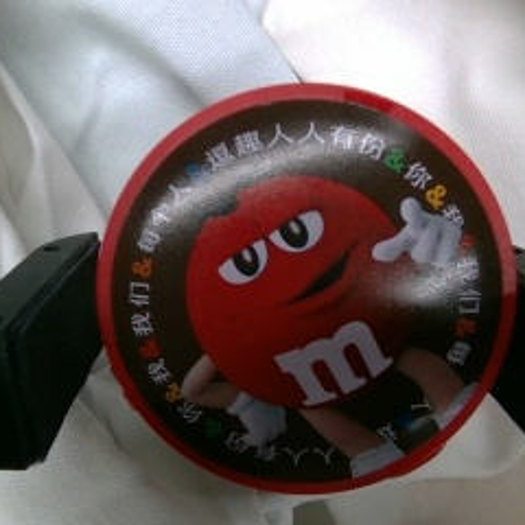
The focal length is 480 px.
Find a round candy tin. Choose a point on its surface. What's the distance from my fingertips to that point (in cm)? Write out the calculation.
Where the fingertips would meet: pixel (287, 271), depth ≈ 11.2 cm
Round candy tin: pixel (307, 274), depth ≈ 7.1 cm
Ahead = object depth - fingertip depth = 7.1 - 11.2 = -4.1 cm
Right of the fingertips ≈ -0.1 cm
Down from the fingertips ≈ 0.0 cm
Total distance = sqrt(ahead^2 + right^2 + down^2) = sqrt((-4.1)^2 + (-0.1)^2 + 0.0^2) = 4.1 cm
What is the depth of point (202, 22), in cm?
13.6
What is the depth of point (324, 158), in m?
0.07
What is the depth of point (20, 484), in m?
0.09
